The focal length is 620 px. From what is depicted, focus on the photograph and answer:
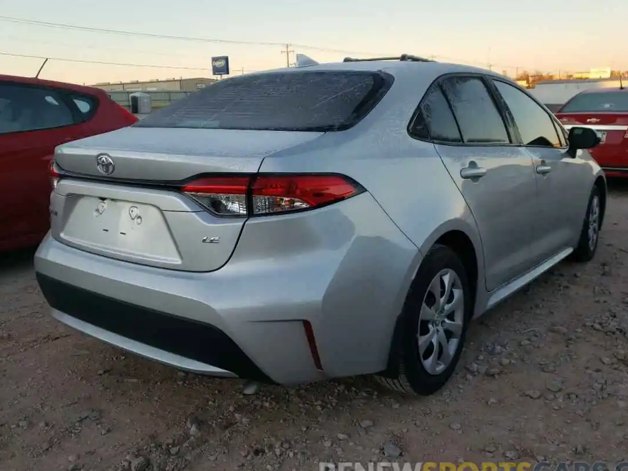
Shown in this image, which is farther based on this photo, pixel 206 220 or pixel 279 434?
pixel 279 434

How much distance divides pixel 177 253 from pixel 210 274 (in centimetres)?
16

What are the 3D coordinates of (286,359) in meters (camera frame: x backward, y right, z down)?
(-2.22, -0.10, 0.44)

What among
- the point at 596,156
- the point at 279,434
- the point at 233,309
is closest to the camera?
the point at 233,309

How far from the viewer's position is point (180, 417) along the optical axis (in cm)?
271

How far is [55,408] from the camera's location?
9.21ft

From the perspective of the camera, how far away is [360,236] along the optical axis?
7.40ft

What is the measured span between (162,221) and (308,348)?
0.70 metres

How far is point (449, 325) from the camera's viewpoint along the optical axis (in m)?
2.85

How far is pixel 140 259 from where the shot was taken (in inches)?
92.9

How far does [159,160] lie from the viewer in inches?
89.2

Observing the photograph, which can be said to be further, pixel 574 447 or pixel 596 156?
pixel 596 156

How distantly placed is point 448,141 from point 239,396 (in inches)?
60.9

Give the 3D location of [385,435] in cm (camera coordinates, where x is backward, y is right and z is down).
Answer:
(-256, 30, 82)

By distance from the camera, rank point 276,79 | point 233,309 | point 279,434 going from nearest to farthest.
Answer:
point 233,309 < point 279,434 < point 276,79

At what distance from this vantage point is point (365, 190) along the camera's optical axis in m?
2.31

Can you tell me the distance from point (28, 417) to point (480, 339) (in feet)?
7.57

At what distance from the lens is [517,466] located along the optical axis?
232 centimetres

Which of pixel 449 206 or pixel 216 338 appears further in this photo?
pixel 449 206

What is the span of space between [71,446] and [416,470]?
1377mm

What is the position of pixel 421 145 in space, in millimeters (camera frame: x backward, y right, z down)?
(-2700, 474, -398)

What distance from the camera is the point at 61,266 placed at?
8.69 ft

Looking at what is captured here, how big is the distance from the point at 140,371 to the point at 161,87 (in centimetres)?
5787
